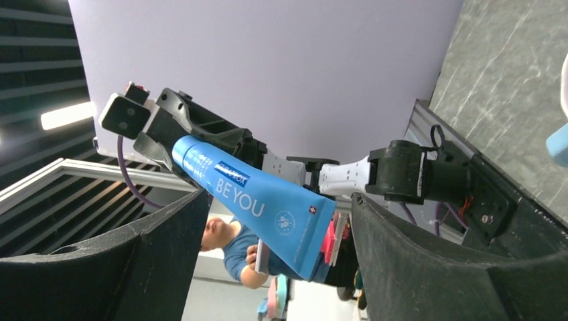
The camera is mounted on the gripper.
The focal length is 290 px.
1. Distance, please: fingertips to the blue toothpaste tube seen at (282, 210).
About 10 millimetres from the blue toothpaste tube seen at (282, 210).
